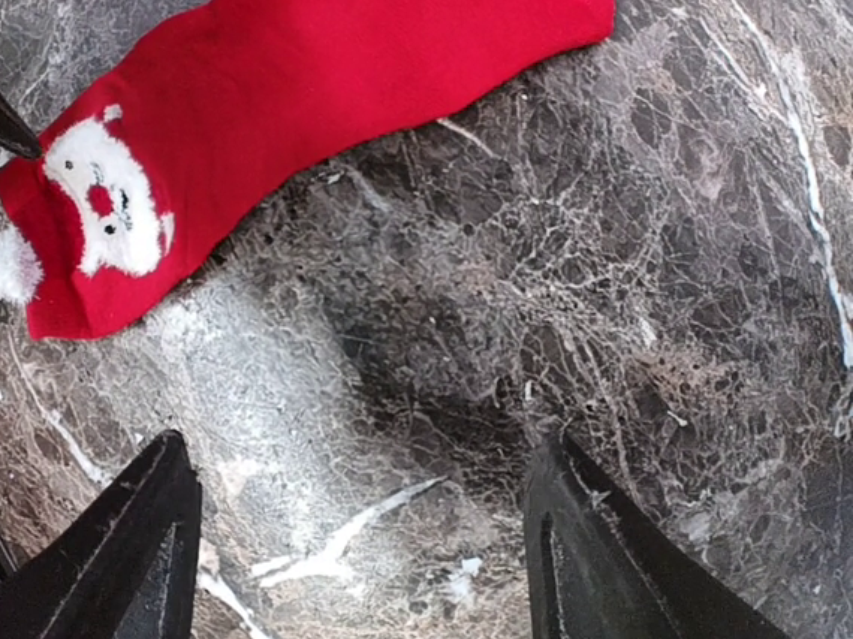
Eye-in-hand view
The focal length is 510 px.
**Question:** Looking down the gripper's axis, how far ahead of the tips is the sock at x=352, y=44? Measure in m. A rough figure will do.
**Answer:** 0.11 m

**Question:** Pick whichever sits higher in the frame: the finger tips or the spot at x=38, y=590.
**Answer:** the finger tips

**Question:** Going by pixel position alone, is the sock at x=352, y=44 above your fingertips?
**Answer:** yes

